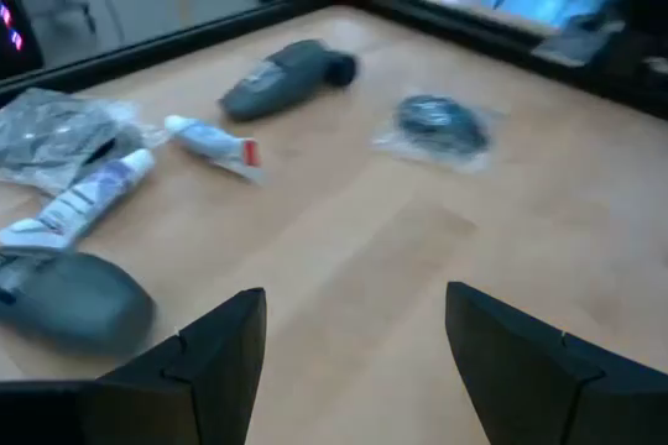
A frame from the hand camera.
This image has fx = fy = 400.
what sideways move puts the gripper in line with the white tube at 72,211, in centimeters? Left 16.0 centimeters
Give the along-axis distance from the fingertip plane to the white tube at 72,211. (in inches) 5.3 inches
